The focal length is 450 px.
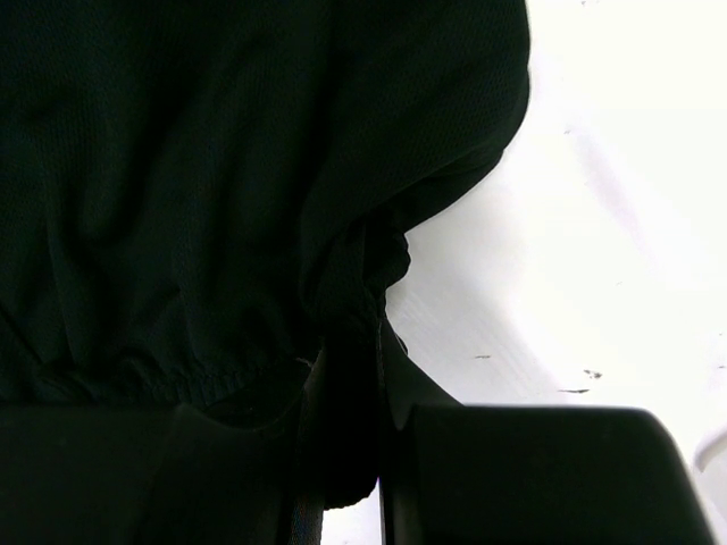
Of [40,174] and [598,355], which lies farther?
[598,355]

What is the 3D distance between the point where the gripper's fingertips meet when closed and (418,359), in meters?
0.06

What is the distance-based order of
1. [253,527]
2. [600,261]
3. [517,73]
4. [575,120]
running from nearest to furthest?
[253,527]
[517,73]
[575,120]
[600,261]

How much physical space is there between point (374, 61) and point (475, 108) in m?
0.04

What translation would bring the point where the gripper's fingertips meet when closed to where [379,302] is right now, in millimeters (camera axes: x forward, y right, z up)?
(13, 8, 7)

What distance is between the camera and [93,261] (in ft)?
0.52

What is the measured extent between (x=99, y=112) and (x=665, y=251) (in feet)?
0.75

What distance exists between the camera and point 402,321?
186 mm

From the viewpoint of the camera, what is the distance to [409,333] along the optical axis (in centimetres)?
18.8

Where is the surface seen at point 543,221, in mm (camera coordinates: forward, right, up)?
(181, 69, 19)

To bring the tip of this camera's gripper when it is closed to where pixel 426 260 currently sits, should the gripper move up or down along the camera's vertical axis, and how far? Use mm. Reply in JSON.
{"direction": "up", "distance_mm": 23}

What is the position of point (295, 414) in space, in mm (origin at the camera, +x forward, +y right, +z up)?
(74, -13, -24)

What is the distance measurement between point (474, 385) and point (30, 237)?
7.29 inches

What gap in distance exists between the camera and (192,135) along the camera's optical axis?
147 millimetres

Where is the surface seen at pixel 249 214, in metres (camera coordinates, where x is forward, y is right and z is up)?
(0.152, -0.042, 0.019)

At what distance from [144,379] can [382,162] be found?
0.12 metres

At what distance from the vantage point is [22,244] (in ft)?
0.51

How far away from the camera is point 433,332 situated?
0.624ft

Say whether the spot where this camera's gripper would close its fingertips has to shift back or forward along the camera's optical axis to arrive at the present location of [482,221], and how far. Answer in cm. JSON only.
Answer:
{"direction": "forward", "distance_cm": 2.7}

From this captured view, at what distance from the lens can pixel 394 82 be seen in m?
0.14

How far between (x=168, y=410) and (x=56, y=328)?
0.560ft

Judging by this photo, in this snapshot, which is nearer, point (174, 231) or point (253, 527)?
point (253, 527)

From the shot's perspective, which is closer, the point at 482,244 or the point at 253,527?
the point at 253,527

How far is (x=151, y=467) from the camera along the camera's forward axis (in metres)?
0.03

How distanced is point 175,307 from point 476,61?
5.31 inches

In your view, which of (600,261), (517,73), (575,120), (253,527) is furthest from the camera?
(600,261)

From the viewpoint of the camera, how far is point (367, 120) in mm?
145
